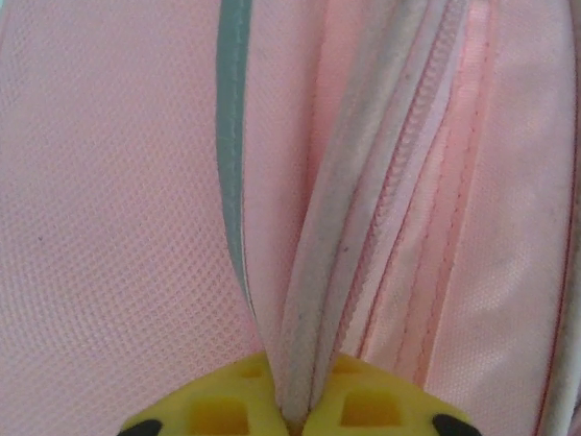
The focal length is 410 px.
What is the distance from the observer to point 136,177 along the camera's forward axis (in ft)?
0.413

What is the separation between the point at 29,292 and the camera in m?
0.123

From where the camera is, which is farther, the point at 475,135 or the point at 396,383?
the point at 475,135

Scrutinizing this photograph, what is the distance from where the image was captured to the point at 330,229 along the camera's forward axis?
73 mm

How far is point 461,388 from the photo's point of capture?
10.8 cm

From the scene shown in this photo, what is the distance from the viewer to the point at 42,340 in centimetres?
12.1

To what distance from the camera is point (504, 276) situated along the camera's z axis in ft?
0.388

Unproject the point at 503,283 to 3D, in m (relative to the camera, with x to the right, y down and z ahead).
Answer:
(0.062, 0.019, 0.118)

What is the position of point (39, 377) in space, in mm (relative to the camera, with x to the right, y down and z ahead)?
(-74, 47, 120)

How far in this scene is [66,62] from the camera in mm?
137

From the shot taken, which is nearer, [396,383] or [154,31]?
[396,383]

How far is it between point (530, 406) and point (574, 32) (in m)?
0.115

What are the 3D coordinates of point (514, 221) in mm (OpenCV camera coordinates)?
(67, 1, 121)

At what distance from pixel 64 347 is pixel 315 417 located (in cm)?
9.1

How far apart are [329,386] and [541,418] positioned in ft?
0.254

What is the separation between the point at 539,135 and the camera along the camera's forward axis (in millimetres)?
125

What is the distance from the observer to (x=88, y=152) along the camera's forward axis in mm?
130

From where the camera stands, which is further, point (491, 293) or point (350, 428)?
point (491, 293)

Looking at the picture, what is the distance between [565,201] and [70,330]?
0.153 meters

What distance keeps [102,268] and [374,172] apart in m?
0.089

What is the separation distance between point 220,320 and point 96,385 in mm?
42
